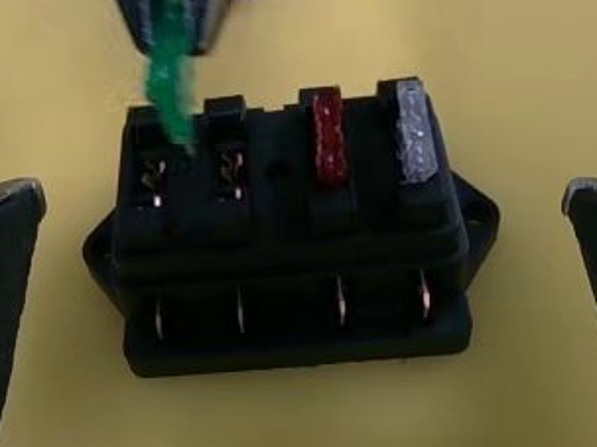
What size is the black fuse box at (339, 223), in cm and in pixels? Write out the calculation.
True size ≈ 8.0 cm
Edge pixels: (84, 245), (497, 210)
Apparent size = √((497 - 84)² + (245 - 210)²) = 414 px
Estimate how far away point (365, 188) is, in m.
0.133
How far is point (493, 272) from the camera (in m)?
0.150
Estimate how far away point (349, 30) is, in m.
0.199
